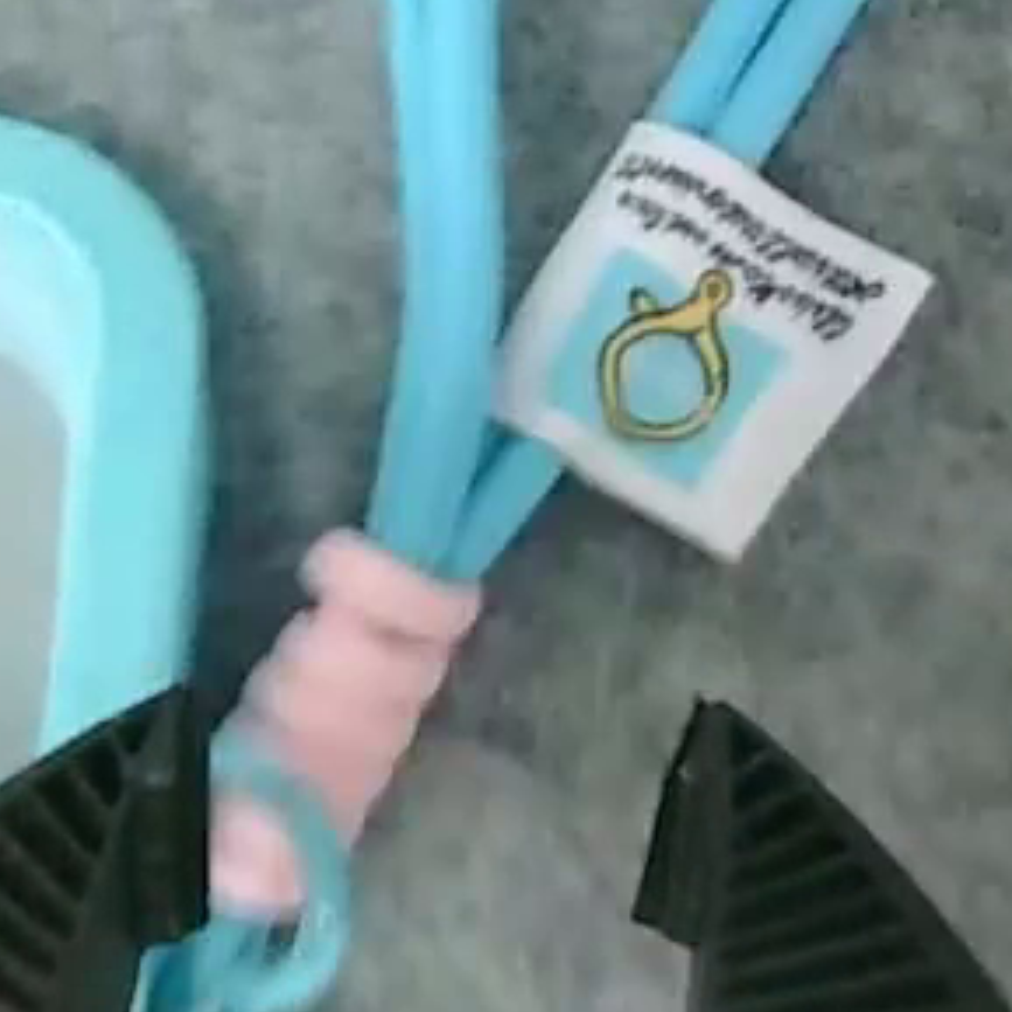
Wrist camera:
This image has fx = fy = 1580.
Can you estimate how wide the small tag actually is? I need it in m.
0.029 m.

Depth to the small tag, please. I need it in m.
0.141 m.

